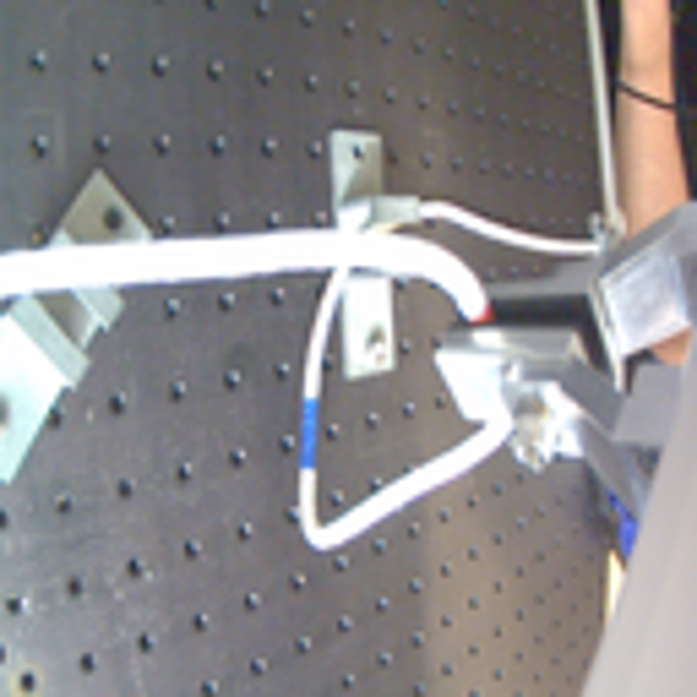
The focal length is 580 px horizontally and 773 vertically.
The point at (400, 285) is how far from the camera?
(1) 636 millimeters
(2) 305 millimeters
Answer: (2) 305 millimeters
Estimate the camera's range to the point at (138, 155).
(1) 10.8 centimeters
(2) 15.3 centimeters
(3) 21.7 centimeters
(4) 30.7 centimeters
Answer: (3) 21.7 centimeters
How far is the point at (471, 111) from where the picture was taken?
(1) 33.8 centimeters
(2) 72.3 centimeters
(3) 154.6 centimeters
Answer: (1) 33.8 centimeters
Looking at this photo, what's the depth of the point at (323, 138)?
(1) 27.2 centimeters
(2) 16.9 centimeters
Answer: (1) 27.2 centimeters
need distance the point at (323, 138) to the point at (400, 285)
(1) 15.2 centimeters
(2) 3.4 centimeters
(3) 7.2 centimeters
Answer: (3) 7.2 centimeters
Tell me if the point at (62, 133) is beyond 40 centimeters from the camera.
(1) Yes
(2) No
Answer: (2) No
